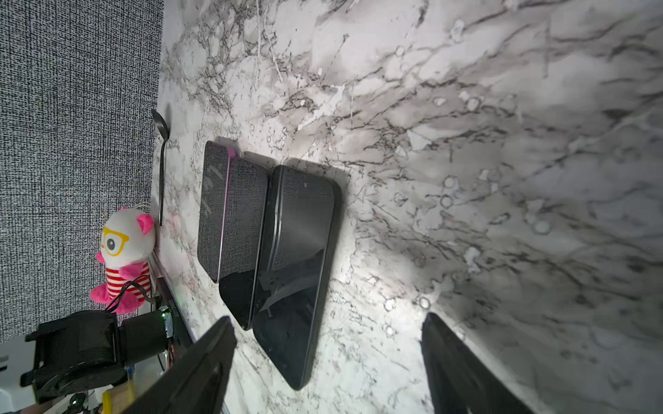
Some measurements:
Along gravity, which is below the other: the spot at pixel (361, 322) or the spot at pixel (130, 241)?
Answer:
the spot at pixel (361, 322)
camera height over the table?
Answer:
116 millimeters
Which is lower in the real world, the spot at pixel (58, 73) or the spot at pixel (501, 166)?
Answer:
the spot at pixel (501, 166)
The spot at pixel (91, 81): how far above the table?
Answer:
96 millimeters
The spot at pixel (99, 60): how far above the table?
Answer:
86 millimeters
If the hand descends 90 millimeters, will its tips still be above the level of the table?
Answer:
no
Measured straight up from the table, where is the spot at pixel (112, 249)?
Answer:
70 millimeters
